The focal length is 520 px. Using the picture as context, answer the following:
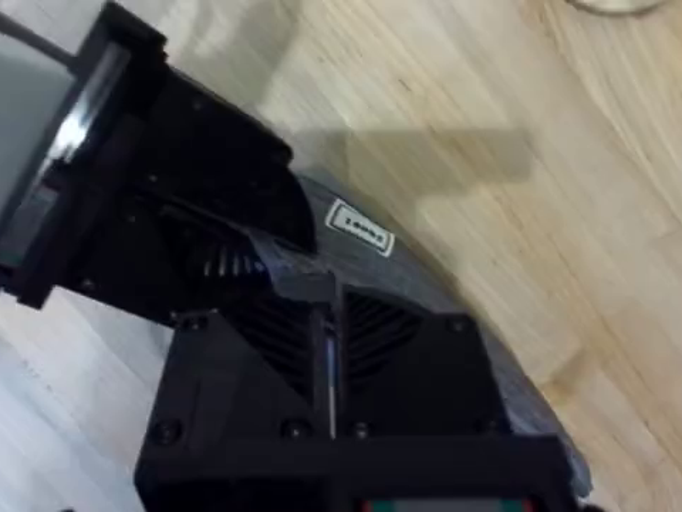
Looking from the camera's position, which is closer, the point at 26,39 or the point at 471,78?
the point at 26,39

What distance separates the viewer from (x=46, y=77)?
0.443ft

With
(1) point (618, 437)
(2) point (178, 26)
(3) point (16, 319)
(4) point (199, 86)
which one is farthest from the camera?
(1) point (618, 437)

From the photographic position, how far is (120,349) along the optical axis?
0.317 meters

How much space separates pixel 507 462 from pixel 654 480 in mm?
324

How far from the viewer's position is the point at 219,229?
0.652ft

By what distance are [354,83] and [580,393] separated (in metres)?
0.241

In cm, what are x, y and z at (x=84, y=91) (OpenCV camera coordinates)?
(-7.5, -4.8, 14.8)

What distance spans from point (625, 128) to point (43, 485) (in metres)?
0.425

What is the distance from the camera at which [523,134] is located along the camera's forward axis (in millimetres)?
312

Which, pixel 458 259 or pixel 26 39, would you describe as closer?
pixel 26 39

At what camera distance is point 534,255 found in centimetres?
32.4

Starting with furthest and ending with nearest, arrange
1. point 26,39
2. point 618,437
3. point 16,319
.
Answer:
point 618,437
point 16,319
point 26,39

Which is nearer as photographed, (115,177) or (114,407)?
(115,177)

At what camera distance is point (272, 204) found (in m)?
0.198

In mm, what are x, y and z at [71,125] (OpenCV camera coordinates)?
(-79, -38, 150)

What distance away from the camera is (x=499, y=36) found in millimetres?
302

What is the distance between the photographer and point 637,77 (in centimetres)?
31.0

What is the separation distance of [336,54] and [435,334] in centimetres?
20.4

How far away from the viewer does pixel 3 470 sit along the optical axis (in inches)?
12.81

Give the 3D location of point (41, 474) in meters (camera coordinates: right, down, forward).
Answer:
(-0.191, 0.140, 0.327)

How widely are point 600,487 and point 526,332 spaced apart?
120 millimetres

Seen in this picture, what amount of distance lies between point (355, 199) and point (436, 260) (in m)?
0.062
